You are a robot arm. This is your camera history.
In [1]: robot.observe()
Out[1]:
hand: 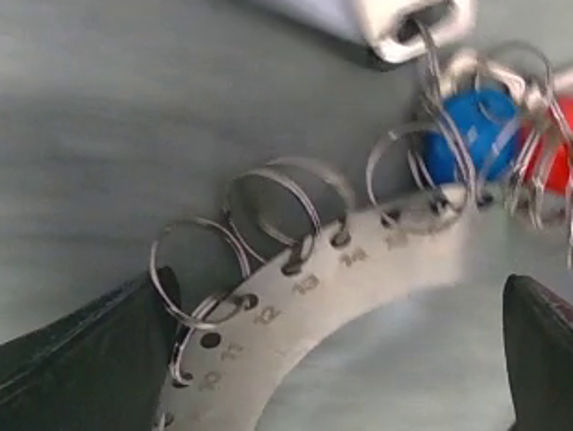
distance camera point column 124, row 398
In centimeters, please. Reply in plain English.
Point column 124, row 398 sits about 12.7 cm away.
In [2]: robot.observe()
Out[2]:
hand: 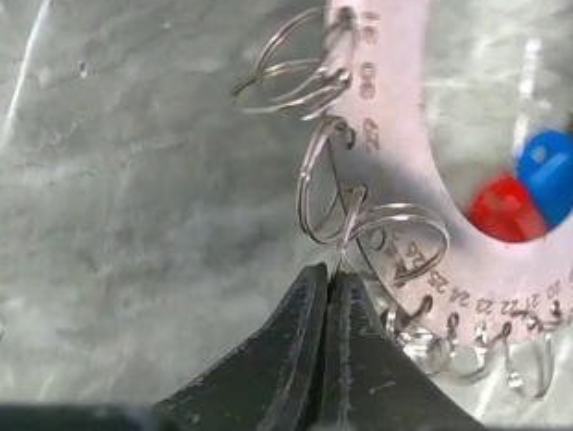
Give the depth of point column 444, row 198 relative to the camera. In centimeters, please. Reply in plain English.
I'd say 19.7 cm.
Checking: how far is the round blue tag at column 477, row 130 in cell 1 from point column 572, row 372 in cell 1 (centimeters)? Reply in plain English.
6.8 cm or so.
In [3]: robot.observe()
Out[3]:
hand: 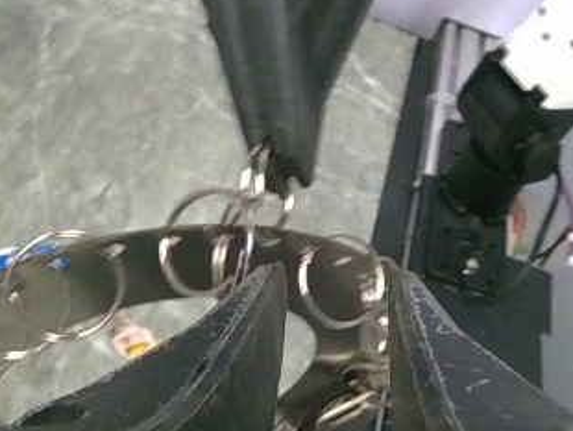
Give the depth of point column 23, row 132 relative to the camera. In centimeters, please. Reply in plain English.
The camera is 56.8 cm from point column 23, row 132.
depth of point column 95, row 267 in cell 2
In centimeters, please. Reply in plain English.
17.6 cm from the camera.
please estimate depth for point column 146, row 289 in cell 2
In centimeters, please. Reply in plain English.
Around 18.4 cm.
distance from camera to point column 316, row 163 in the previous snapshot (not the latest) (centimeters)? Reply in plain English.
It's 18.6 cm away.
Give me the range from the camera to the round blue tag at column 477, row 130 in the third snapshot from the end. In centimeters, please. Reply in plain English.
Maybe 15.2 cm.
